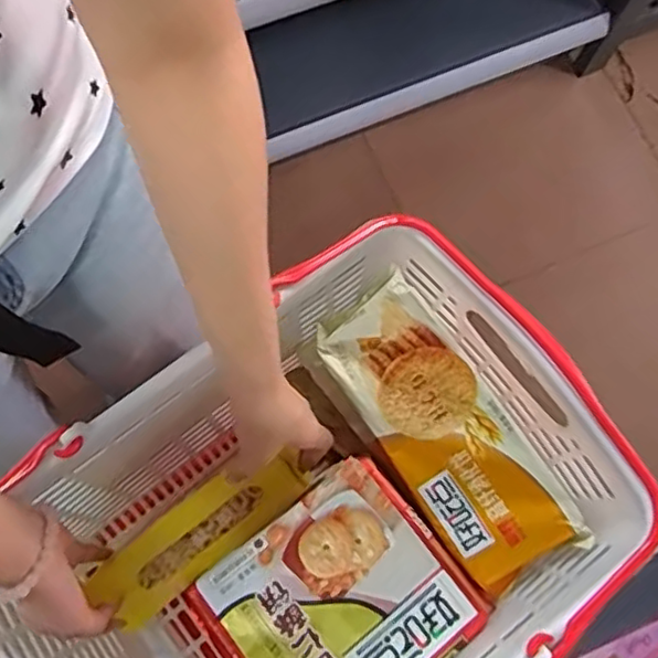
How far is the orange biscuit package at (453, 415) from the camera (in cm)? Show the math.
Endpoints: (350, 316), (536, 561)
Actual size ≈ 23.9 cm
Size in pixels = √((536 - 350)² + (561 - 316)²) = 308 px
Focal length ≈ 680 px
Depth = focal length × actual size / size in pixels = 680 × 23.9 / 308 = 52.8 cm
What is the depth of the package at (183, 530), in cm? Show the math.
Endpoints: (107, 605), (297, 453)
Actual size ≈ 19.2 cm
Size in pixels = √((297 - 107)² + (605 - 453)²) = 243 px
Depth = focal length × actual size / size in pixels = 680 × 19.2 / 243 = 53.7 cm
